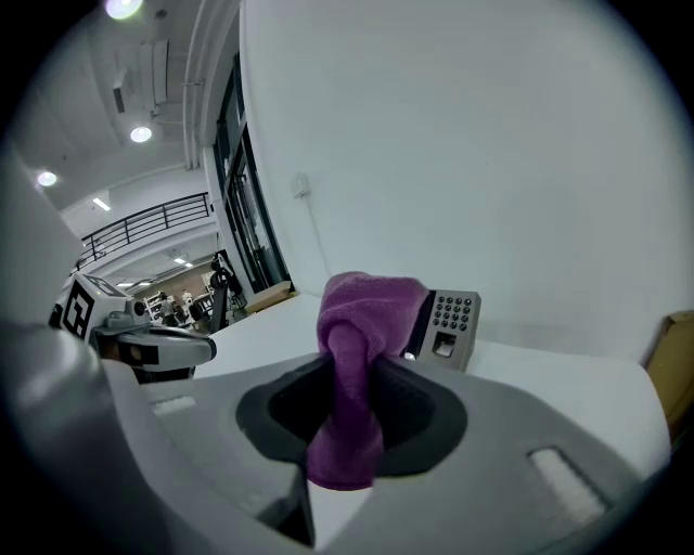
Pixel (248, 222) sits 89.4 in from the camera.
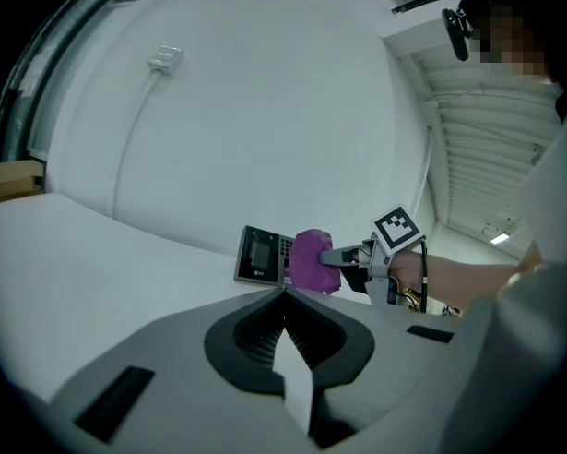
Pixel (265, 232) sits 13.6 in from the camera.
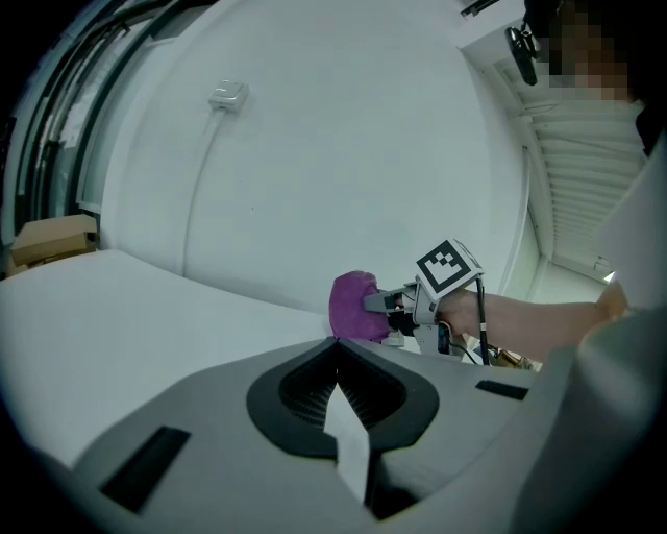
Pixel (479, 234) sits 26.8 in from the camera.
